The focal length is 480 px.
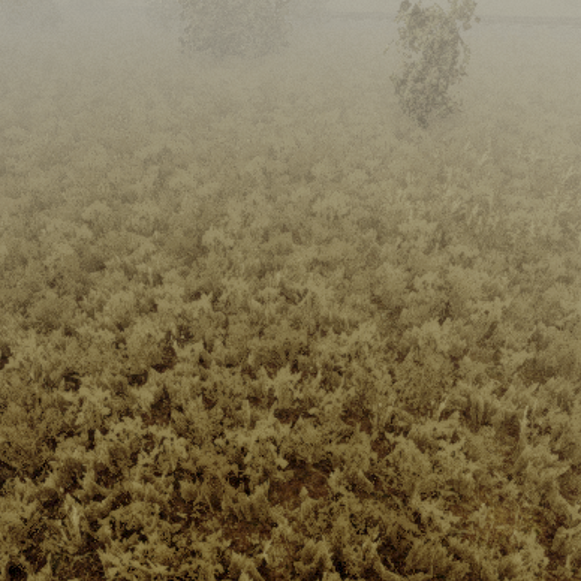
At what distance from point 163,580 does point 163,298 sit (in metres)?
4.21

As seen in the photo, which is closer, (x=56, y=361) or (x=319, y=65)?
(x=56, y=361)

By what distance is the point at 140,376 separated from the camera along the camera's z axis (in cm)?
620

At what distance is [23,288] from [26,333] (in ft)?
4.22

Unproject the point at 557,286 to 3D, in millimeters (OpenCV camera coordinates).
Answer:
(3701, -11, 7214)

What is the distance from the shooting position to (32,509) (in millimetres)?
4130

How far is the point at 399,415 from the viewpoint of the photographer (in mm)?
5255

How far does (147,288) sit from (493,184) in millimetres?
7164

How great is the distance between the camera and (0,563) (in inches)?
151

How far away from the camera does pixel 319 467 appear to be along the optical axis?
201 inches

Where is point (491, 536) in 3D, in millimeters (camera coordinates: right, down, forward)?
(1867, 2332, 4566)

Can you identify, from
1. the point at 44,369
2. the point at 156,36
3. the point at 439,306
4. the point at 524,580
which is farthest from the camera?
the point at 156,36

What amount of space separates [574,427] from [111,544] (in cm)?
464

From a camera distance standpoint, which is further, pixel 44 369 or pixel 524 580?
pixel 44 369

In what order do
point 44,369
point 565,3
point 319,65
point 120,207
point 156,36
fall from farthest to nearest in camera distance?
1. point 565,3
2. point 156,36
3. point 319,65
4. point 120,207
5. point 44,369

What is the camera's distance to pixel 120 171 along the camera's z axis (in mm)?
11624

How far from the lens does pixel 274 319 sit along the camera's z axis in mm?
6996

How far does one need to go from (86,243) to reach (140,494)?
219 inches

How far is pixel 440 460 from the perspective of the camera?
4958 mm

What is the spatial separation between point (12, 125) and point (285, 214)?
10.5 m

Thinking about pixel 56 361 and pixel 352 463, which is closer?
pixel 352 463

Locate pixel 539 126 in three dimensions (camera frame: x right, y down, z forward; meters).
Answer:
(5.95, -3.91, 12.74)

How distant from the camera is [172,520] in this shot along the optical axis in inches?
178
